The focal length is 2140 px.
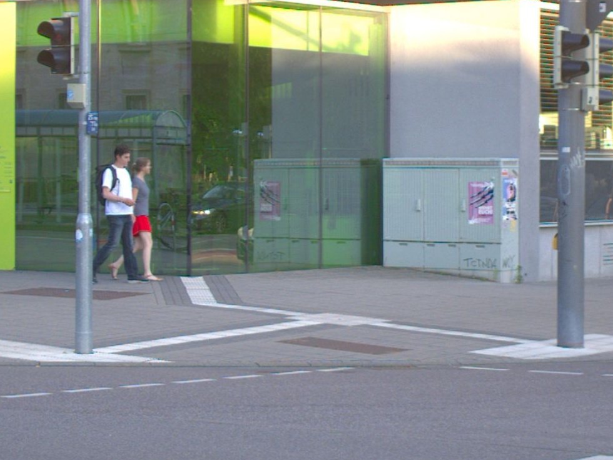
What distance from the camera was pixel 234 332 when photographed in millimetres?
21769

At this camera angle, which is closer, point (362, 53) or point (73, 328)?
point (73, 328)

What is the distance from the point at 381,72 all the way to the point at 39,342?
12.9 metres

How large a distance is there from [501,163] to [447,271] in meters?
1.73

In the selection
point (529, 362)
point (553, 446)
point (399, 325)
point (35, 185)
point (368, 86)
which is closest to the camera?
point (553, 446)

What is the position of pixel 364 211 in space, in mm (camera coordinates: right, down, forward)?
(868, -273, 32037)

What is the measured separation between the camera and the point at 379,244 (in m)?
32.0

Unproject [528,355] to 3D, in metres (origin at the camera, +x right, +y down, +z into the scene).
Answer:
(2.17, 1.22, 21.02)

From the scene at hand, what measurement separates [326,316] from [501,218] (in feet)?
24.9

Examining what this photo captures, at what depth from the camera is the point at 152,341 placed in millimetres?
20929

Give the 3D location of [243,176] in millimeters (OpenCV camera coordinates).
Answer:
(-860, -713, 28882)

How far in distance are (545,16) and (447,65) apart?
1.73m

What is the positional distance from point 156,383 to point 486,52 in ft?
48.9

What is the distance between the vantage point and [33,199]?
30.0 metres

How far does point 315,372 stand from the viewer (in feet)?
62.8

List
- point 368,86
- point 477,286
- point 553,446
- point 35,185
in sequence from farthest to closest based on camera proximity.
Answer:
point 368,86 → point 35,185 → point 477,286 → point 553,446

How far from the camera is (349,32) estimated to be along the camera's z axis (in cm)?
3282

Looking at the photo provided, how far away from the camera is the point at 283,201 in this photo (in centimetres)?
3274

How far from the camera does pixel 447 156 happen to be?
102ft

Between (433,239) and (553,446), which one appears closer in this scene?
(553,446)

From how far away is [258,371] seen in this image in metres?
19.0

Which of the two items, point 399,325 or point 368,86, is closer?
point 399,325

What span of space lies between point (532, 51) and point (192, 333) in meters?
10.8
